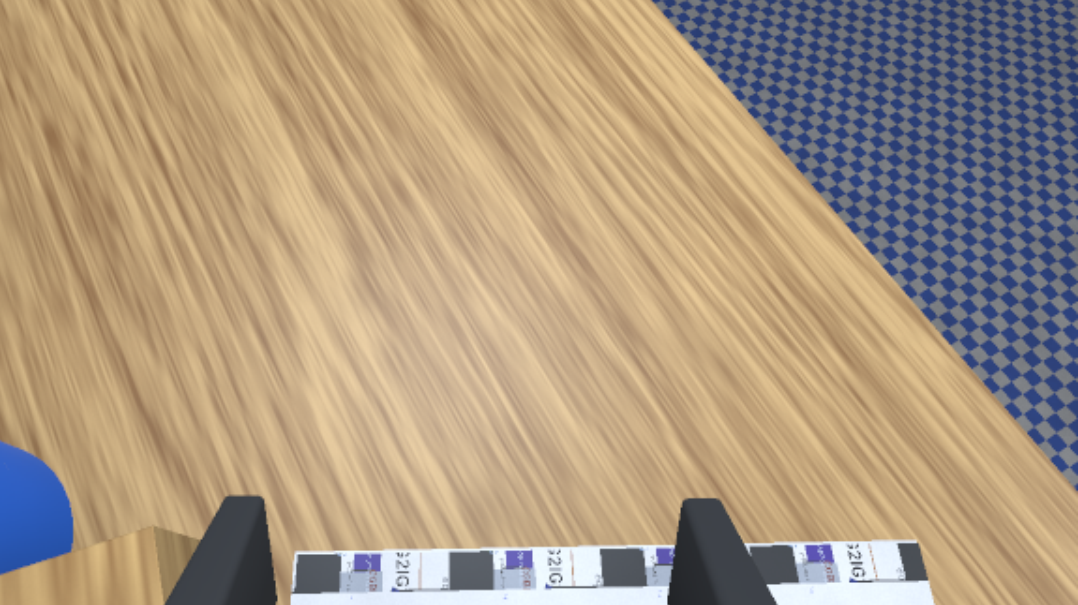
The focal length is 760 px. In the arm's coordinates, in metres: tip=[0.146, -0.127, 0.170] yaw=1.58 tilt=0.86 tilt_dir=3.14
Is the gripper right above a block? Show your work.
Block: pixel (79, 602)
Going straight down, the gripper lands at: (469, 589)
Gap right in the image ~ -0.119 m
Gap up in the image ~ -0.005 m
Image right, in the arm's axes = (cos(yaw), sin(yaw)) = (cos(1.58), sin(1.58)) = (-0.009, 1.000)
Image up, in the arm's axes = (-sin(yaw), cos(yaw)) = (-1.000, -0.009)
Move = gap right * image right + gap up * image up = -0.119 * (-0.009, 1.000) + (-0.005) * (-1.000, -0.009) = (0.006, -0.119) m
Goal = tip + move = (0.146, -0.127) + (0.006, -0.119) = (0.152, -0.246) m
Distance to move = sqrt(0.006**2 + (-0.119)**2) = 0.119 m
Lined up (within 0.02 m)? 0.119 >= 0.02, so no
